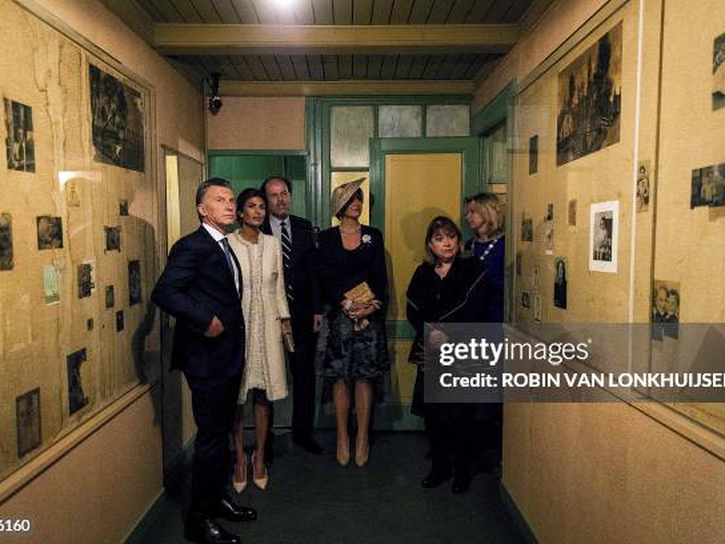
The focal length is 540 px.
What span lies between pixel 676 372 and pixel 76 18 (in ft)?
7.51

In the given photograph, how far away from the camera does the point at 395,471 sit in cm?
323

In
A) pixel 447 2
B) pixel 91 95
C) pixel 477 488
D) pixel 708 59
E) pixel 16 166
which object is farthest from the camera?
pixel 477 488

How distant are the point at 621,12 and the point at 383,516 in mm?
2371

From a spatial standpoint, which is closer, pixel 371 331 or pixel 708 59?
pixel 708 59

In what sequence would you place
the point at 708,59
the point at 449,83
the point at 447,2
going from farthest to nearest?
the point at 449,83, the point at 447,2, the point at 708,59

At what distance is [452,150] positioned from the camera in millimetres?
3765

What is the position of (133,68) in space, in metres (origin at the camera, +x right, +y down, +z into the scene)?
(-1.09, -0.97, 2.54)

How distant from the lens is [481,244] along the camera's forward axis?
124 inches

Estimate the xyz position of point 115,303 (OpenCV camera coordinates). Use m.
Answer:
(-1.06, 0.13, 2.28)

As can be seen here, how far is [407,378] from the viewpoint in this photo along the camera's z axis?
395cm

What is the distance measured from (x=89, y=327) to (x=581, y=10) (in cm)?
218

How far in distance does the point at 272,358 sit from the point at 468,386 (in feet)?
3.62

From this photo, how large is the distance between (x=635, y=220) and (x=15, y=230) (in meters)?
1.81

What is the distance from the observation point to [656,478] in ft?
4.80

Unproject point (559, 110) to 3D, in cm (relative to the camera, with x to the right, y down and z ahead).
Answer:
(77, -64, 214)

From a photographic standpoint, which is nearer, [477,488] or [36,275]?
[36,275]

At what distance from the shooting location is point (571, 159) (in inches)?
80.0

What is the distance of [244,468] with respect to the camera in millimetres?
2951

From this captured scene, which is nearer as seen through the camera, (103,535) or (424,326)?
(103,535)

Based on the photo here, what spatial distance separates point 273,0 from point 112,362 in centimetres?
179

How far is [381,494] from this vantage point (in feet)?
9.62

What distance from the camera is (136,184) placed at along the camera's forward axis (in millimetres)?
2502
